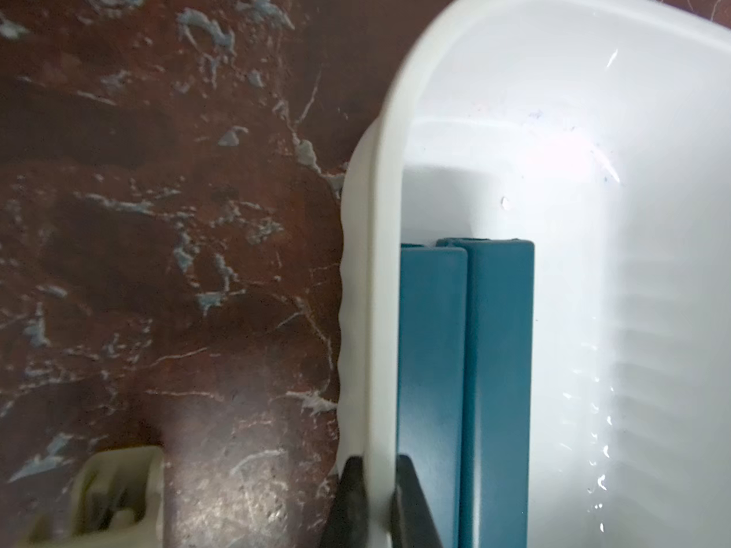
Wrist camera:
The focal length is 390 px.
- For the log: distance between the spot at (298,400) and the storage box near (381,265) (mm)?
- Around 83 mm.
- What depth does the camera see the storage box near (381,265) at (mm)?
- Around 77 mm.
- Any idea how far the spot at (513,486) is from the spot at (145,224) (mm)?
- Around 145 mm.
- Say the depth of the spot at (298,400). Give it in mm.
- Around 142 mm.
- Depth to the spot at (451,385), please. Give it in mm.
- Around 123 mm.
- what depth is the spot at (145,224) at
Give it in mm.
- Around 119 mm.
